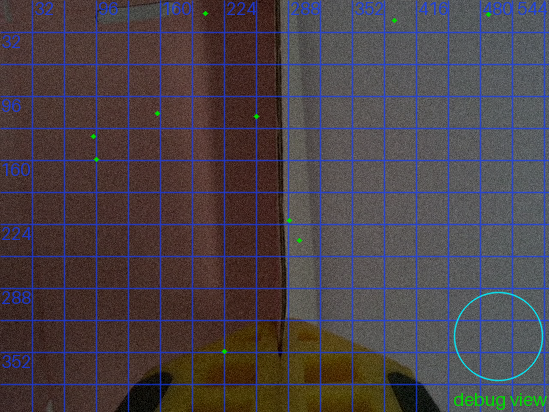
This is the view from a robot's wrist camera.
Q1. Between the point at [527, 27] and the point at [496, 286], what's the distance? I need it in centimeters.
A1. Estimated: 31.5 cm.

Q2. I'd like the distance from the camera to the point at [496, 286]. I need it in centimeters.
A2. Roughly 44.0 cm.

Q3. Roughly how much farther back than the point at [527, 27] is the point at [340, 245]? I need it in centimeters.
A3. The point at [340, 245] sits 15.4 cm further back.

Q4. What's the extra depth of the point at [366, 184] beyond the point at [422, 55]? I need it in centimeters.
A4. 6.5 cm.

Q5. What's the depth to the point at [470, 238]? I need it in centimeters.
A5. I'd say 44.3 cm.

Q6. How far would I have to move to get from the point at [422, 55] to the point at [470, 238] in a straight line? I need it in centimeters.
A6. Approximately 24.7 cm.

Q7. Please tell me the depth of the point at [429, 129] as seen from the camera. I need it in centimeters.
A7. Looks like 43.9 cm.

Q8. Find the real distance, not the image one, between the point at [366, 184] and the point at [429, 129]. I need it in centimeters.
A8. Around 11.1 cm.

